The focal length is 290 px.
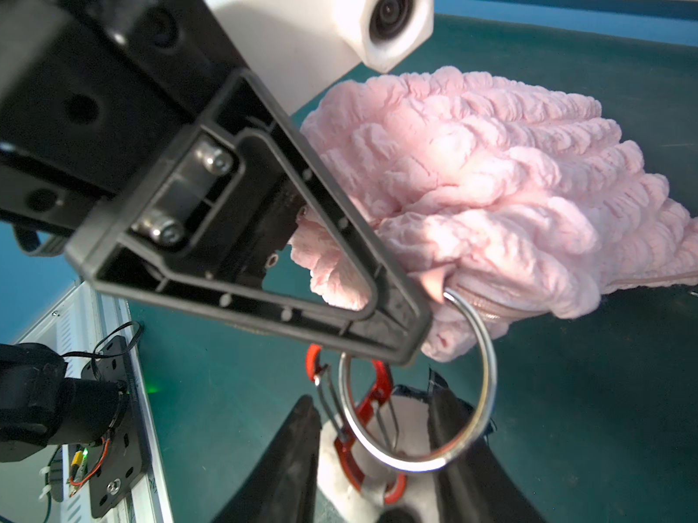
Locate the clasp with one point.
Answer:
(380, 384)

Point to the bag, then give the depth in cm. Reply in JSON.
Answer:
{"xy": [489, 181], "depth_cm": 10.5}

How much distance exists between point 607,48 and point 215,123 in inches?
20.02

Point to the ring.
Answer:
(487, 384)

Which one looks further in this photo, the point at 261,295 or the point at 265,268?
the point at 265,268

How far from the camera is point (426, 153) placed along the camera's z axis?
0.115m

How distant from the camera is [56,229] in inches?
3.16

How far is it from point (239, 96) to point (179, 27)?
0.057 feet

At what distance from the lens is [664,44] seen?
32.0 cm

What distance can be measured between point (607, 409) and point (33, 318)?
908 mm

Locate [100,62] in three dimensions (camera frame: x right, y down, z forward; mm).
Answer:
(-52, -39, 62)

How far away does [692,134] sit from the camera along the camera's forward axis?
10.51 inches

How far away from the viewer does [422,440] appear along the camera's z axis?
0.094 m

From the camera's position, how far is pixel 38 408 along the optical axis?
318mm

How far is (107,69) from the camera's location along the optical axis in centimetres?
6.4

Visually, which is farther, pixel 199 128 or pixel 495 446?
pixel 495 446

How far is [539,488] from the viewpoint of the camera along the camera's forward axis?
21.3 centimetres

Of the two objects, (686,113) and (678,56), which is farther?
(678,56)

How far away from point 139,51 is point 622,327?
1.081 ft

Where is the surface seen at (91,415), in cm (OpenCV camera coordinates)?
(-30.6, 17.0, 37.3)

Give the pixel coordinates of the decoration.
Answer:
[412, 425]
